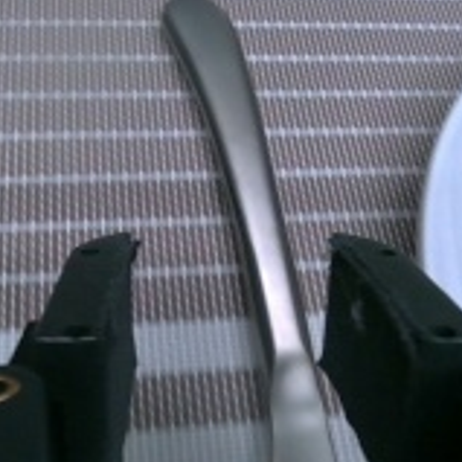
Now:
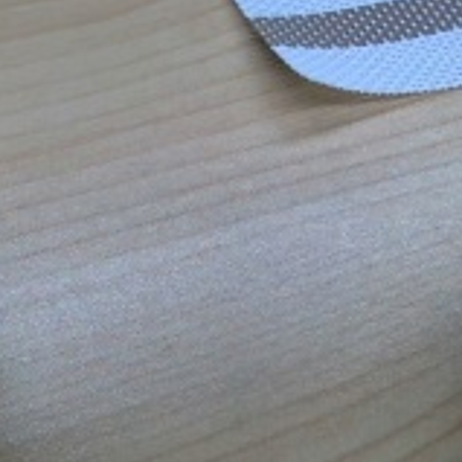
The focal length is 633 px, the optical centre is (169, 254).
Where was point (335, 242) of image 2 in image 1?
out of view
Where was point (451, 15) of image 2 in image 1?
out of view
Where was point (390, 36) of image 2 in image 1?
out of view
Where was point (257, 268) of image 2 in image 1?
out of view
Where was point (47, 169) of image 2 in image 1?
out of view
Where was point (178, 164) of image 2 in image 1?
out of view
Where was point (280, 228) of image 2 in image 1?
out of view
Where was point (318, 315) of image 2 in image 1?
out of view
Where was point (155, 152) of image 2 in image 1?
out of view
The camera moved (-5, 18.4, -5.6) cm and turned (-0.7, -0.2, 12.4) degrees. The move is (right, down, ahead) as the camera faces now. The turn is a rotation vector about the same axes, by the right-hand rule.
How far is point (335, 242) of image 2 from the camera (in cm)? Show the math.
Match in image 1: out of view, so can't triangulate
Depth by eye ≈ 11.0 cm
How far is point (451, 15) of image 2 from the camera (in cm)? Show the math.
Match in image 1: out of view, so can't triangulate
Depth by eye ≈ 13.2 cm
